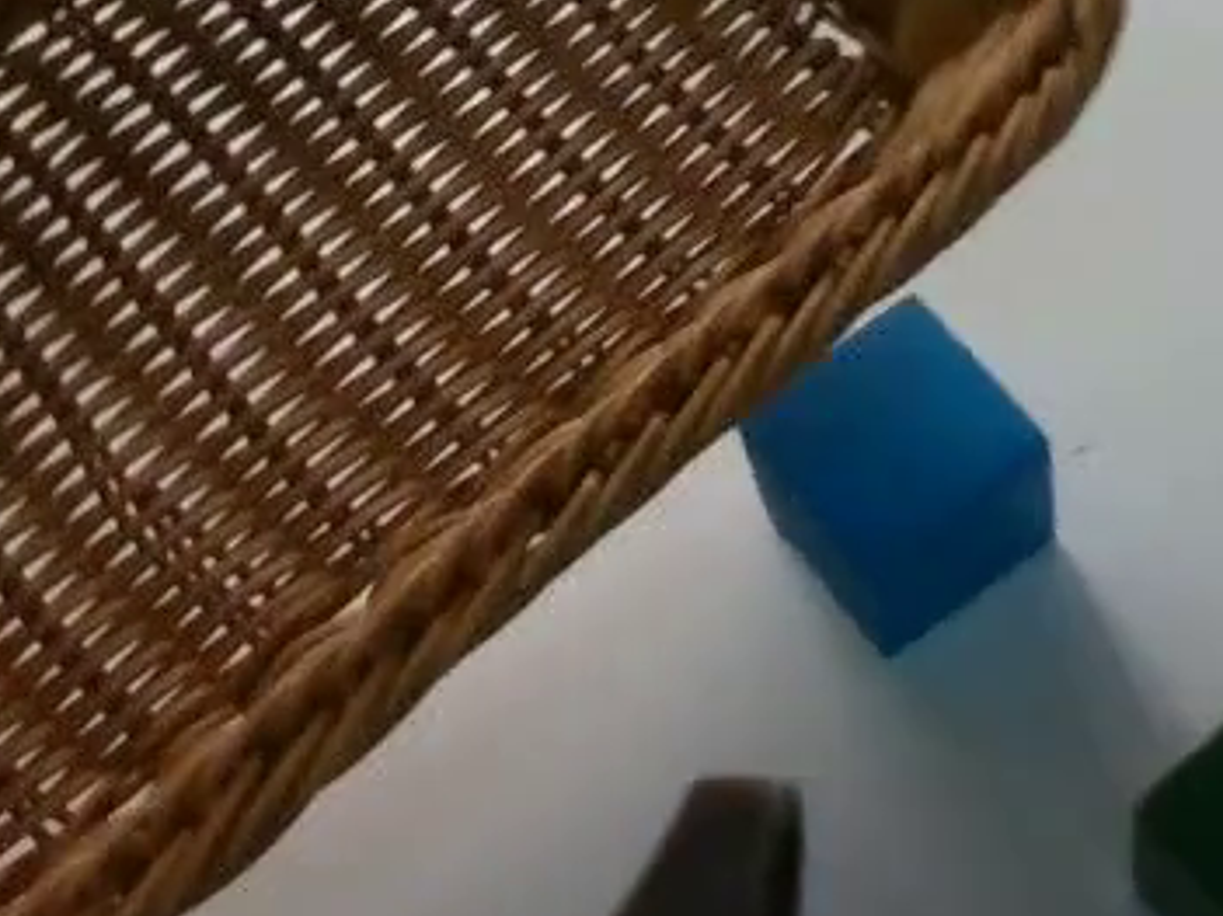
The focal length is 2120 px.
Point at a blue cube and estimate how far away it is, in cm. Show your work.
Position in the image: (900, 464)
Edge pixels: (804, 556), (1004, 393)
Size in the image = √((1004 − 804)² + (556 − 393)²) = 258 px
Physical size ≈ 5.8 cm
Distance = focal length × physical size / size in the image = 2120 × 5.8 / 258 = 47.7 cm
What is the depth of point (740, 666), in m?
0.486
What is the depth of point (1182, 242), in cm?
53.8
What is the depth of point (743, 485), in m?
0.511
